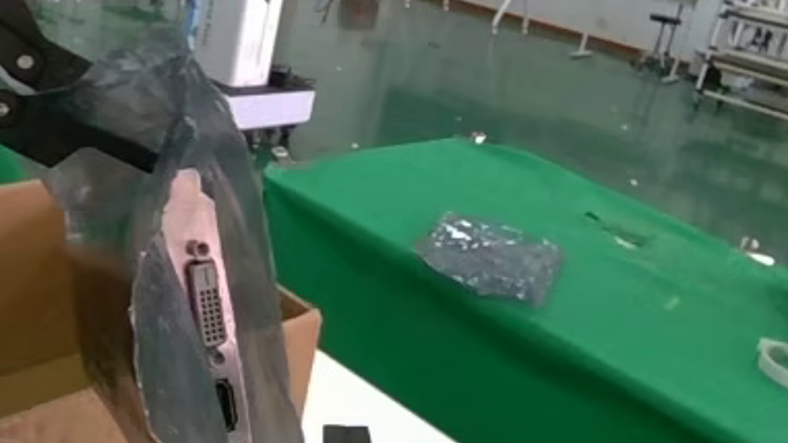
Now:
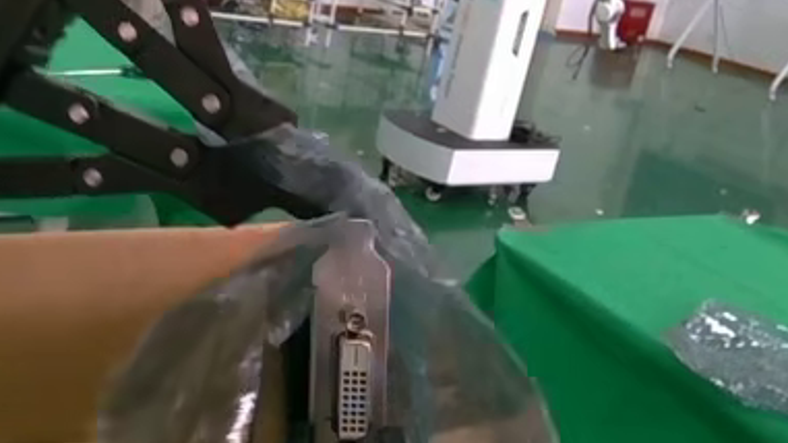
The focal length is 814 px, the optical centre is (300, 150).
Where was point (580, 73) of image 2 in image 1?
[328, 17]
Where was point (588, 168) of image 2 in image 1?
[342, 106]
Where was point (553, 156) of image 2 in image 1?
[309, 97]
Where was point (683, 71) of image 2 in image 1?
[419, 11]
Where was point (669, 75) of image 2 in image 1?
[407, 15]
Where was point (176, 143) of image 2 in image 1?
out of view
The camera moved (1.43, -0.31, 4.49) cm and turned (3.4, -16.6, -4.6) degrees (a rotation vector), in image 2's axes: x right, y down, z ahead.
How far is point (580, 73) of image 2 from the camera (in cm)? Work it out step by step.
Match in image 1: (328, 17)
Lens distortion: small
Corrected for the turn = (328, 17) rotated by (-3.4, 16.6, 4.6) degrees = (581, 73)
Parallax in x = 581 - 580 = 1 px, too small to triangulate
Depth by eye ≈ 617.5 cm
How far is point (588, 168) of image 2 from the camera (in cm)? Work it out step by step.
Match in image 1: (342, 106)
Lens distortion: small
Corrected for the turn = (342, 106) rotated by (-3.4, 16.6, 4.6) degrees = (590, 167)
Parallax in x = 590 - 588 = 2 px, too small to triangulate
Depth by eye ≈ 401.1 cm
